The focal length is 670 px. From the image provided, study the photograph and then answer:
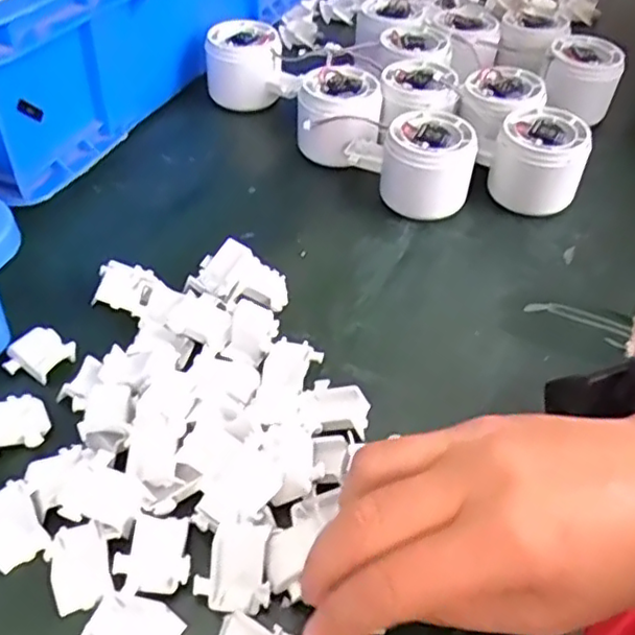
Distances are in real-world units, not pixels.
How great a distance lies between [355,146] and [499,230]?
11.2cm

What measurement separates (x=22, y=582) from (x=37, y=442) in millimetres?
62

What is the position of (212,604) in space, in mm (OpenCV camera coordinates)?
(-41, 112, 260)

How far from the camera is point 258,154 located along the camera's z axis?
1.615 feet

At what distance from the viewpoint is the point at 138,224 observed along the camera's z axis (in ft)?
1.409

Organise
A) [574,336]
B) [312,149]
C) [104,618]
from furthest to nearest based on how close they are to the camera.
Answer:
1. [312,149]
2. [574,336]
3. [104,618]

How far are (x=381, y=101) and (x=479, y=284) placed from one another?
0.151 meters

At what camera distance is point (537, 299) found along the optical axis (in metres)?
0.388

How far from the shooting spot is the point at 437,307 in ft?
1.244

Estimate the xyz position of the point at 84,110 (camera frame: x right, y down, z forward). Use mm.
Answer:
(-154, -136, 439)

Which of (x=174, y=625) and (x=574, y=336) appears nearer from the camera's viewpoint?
(x=174, y=625)

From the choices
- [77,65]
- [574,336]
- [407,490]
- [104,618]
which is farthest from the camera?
[77,65]

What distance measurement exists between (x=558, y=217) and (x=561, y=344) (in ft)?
0.383

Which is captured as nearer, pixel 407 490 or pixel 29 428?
pixel 407 490

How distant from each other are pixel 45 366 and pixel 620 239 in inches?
13.80

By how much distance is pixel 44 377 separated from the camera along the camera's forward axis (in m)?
0.331

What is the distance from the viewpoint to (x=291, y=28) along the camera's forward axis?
1.995ft

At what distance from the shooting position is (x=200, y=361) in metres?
0.327

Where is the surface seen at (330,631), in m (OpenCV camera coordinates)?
(0.005, 0.109, 0.231)

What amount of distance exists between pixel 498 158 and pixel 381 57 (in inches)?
5.63

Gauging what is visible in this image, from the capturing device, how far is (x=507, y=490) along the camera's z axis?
8.42 inches

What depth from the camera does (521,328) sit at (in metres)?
0.370
